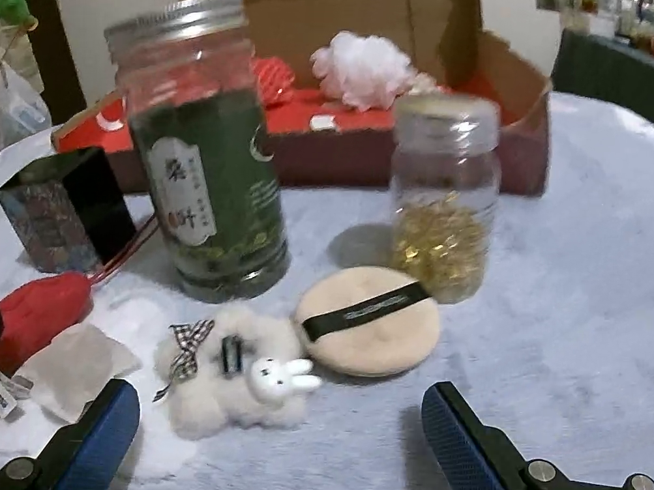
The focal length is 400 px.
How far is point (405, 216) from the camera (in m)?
0.149
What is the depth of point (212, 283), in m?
0.177
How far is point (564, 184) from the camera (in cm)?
21.1
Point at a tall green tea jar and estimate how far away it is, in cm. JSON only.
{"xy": [195, 118], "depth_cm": 13.3}
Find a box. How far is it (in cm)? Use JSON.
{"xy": [428, 12], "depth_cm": 34.5}
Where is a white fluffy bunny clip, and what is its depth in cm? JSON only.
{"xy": [275, 380], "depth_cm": 12.3}
